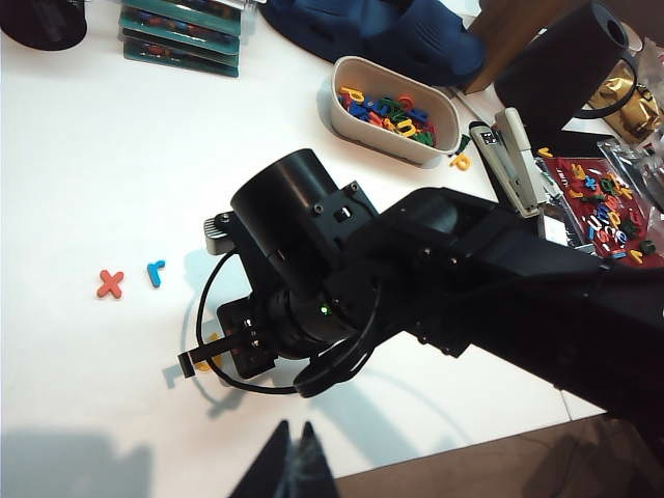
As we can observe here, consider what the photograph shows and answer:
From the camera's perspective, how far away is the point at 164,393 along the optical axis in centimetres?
39.9

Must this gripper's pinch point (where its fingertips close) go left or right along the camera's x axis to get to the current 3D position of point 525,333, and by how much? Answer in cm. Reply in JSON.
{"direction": "right", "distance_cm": 8.2}

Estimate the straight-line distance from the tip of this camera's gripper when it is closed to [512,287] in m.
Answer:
0.12

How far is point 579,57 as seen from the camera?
71.1 cm

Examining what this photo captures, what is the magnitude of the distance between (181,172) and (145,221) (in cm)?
7.0

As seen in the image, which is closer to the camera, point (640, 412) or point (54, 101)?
point (640, 412)

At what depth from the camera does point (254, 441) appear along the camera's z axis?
0.41m

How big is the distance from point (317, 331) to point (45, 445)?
0.771ft

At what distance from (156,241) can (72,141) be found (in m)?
0.13

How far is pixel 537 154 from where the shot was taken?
763 millimetres

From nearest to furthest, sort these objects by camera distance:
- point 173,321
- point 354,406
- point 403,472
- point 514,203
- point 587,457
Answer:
point 173,321 < point 354,406 < point 514,203 < point 403,472 < point 587,457

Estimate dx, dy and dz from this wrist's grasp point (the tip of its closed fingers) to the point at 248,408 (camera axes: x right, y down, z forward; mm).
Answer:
(-73, 102, 325)

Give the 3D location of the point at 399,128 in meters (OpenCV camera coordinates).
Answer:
(0.080, -0.166, 0.640)

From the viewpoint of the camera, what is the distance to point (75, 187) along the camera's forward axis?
0.45 m

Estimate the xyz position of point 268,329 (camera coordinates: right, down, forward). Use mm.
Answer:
(-54, 59, 349)

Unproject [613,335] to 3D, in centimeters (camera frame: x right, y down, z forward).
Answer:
(10.0, 3.1, 17.4)

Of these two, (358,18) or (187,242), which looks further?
(358,18)

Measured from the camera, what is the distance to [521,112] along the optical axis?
2.602ft

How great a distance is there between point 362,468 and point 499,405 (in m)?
0.18

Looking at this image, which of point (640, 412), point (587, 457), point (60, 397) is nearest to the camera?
point (640, 412)

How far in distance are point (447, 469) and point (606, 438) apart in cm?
62.9

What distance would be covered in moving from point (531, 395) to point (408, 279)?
16.58 inches

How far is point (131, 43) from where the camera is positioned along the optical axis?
541mm

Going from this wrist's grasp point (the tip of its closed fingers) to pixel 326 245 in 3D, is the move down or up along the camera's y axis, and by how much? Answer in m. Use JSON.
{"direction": "up", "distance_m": 0.041}

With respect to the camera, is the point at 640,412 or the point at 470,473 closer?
the point at 640,412

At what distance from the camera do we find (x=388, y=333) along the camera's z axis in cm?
23.0

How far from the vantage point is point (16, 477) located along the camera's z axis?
336 millimetres
